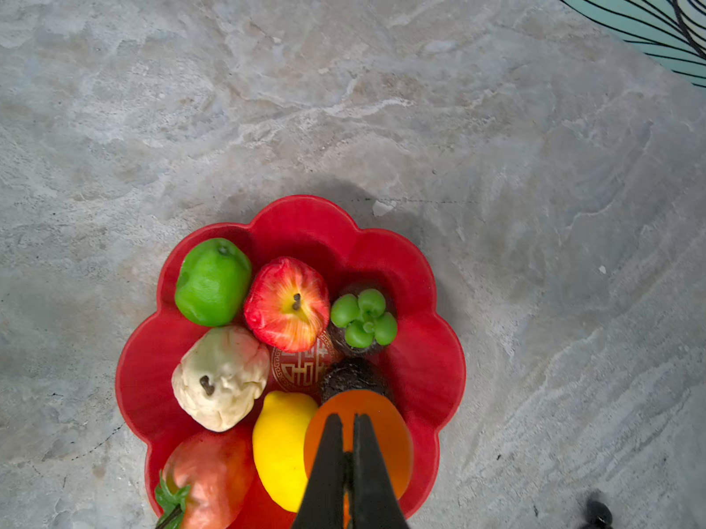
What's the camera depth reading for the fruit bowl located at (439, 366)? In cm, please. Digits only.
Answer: 25.2
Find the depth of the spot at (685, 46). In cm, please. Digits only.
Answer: 35.6
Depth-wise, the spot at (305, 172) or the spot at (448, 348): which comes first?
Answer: spot at (448, 348)
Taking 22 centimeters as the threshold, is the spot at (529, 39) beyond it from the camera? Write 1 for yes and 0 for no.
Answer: 1
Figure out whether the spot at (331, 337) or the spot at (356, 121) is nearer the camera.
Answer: spot at (331, 337)
